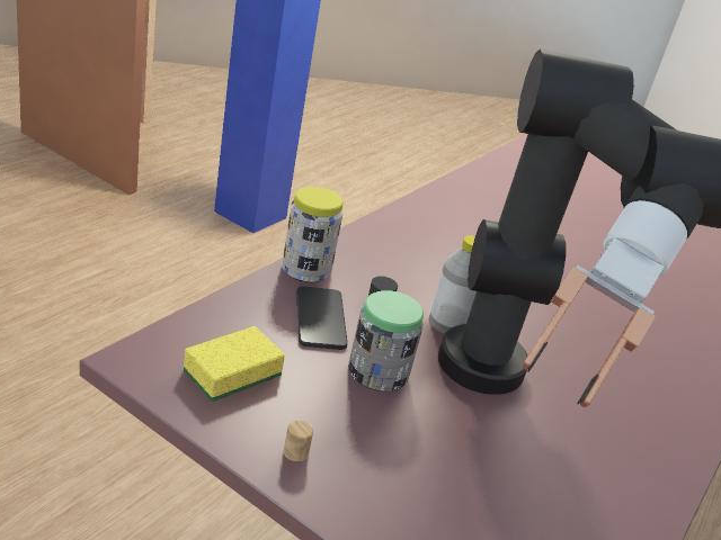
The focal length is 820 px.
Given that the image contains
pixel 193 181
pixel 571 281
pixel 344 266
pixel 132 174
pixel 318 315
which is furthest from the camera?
pixel 193 181

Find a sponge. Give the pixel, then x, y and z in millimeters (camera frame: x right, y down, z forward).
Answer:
[233, 362], at (-166, 122, 1078)

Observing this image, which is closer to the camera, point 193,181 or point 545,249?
point 545,249

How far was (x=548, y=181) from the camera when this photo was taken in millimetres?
1020

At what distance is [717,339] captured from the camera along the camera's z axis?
142.9cm

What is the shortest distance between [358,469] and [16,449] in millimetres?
1012

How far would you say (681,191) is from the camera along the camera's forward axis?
35.37 inches

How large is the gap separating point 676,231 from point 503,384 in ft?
1.23

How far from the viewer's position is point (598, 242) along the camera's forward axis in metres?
1.66

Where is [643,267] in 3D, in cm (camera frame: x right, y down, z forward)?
(30.3, -0.3, 88.1)

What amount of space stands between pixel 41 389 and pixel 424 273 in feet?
3.23

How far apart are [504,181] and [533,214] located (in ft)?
2.63

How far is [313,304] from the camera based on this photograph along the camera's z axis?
1277mm

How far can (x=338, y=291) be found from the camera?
1320 millimetres

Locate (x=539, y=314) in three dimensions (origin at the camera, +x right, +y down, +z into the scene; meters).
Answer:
(0.301, 0.075, 1.390)

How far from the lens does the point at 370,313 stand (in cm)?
109.4

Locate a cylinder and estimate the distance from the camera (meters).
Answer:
(297, 441), 0.982 meters

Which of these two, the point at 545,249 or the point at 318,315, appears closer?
the point at 545,249

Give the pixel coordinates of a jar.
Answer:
[385, 341]

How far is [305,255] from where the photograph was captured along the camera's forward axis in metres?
1.31

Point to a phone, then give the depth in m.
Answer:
(321, 318), 1.248 m
